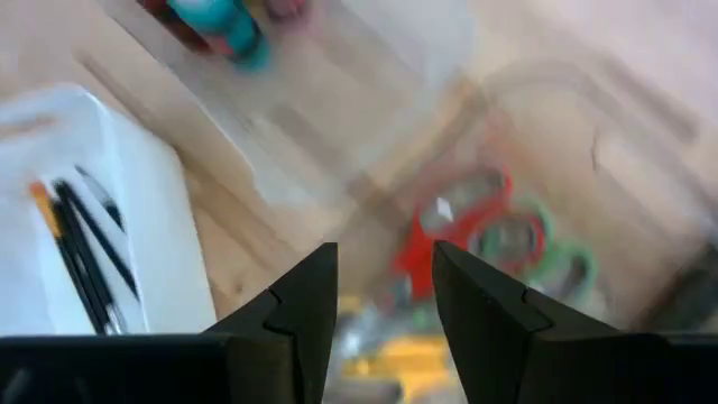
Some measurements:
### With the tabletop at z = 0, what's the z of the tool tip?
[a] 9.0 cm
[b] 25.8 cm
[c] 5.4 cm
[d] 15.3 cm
[d] 15.3 cm

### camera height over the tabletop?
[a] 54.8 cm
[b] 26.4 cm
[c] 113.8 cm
[b] 26.4 cm

